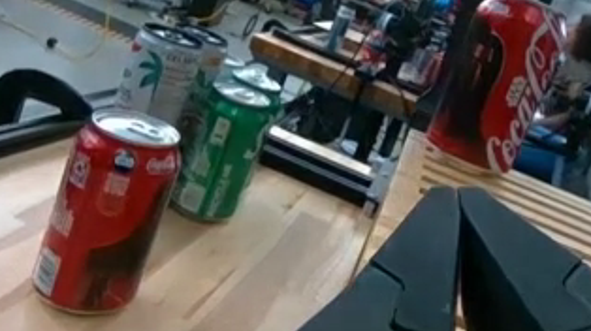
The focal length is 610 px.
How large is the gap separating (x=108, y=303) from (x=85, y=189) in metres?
0.084

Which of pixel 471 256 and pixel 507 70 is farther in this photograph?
pixel 507 70

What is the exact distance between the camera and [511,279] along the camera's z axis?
6.9 centimetres

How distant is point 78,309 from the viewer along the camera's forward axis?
1.430ft

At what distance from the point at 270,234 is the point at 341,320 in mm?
579

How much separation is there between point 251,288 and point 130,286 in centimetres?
11.4

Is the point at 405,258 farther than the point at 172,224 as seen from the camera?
No

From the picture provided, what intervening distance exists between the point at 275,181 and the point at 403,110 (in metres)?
1.134

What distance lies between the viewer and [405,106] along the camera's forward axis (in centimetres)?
182.9

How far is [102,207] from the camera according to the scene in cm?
41.2

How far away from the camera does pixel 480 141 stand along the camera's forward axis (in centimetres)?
46.2

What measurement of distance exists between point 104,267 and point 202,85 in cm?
20.3

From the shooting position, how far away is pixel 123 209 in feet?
1.361

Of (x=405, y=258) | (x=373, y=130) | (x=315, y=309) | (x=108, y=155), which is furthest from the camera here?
(x=373, y=130)

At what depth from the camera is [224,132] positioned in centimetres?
57.1

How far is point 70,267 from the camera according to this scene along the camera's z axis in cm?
42.7

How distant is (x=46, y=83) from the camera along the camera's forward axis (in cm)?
68.6

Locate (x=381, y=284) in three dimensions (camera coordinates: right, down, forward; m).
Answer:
(0.010, 0.013, 0.070)

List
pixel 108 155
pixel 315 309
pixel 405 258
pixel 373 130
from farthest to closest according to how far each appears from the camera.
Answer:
pixel 373 130 → pixel 315 309 → pixel 108 155 → pixel 405 258

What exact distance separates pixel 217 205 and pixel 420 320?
549 mm

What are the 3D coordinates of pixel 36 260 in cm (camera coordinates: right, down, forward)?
(-16.7, 6.1, 44.6)

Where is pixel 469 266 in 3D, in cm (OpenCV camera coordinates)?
(2.6, 1.5, 8.8)

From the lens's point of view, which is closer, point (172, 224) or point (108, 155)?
point (108, 155)
